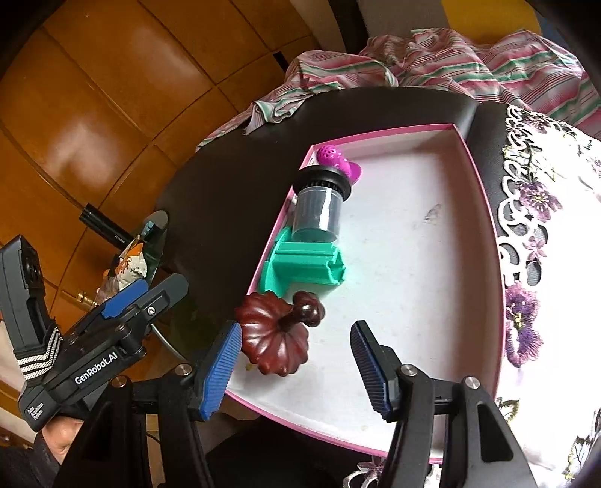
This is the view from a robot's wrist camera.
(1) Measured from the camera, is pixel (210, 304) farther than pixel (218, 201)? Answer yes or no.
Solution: no
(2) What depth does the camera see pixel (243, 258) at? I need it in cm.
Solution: 28.0
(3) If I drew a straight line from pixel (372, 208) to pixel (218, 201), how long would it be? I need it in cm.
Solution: 29.7
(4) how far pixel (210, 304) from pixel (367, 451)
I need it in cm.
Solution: 23.5
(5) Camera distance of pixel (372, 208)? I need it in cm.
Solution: 21.3
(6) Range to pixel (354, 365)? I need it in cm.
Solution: 14.8
